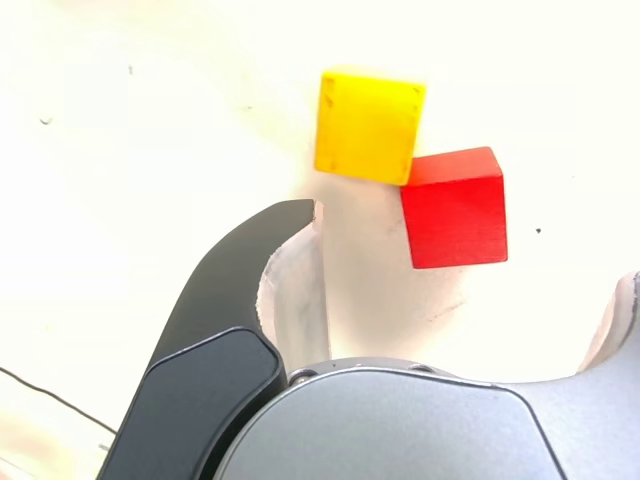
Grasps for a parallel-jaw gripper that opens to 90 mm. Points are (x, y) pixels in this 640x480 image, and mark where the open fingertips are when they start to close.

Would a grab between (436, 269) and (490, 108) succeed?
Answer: Yes

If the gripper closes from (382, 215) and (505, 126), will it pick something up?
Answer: Yes

